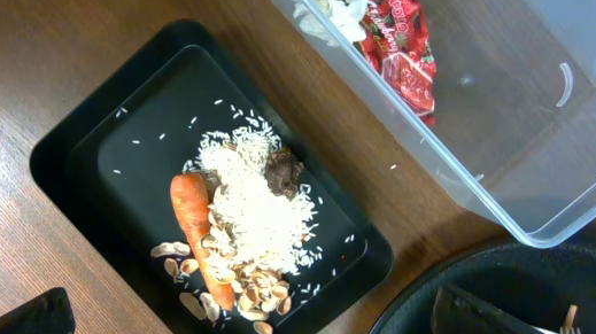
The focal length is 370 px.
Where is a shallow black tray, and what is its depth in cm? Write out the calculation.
Position in the image: (102, 175)
Edges: (102, 86), (320, 327)
Apparent size = √((320 - 102)² + (327 - 86)²) = 325 px
Real size ≈ 28.0 cm
Distance from the camera = focal length · real size / apparent size = 370 · 28.0 / 325 = 31.9 cm
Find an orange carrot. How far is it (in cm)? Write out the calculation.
Position in the image: (190, 196)
Edges: (184, 174), (217, 303)
Apparent size = √((217 - 184)² + (303 - 174)²) = 133 px
Real size ≈ 11.9 cm
Distance from the camera = focal length · real size / apparent size = 370 · 11.9 / 133 = 33.1 cm
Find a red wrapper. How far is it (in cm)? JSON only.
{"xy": [396, 48], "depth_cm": 31.6}
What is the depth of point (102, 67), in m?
0.329
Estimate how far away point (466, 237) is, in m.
0.343
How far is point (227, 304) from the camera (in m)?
0.333
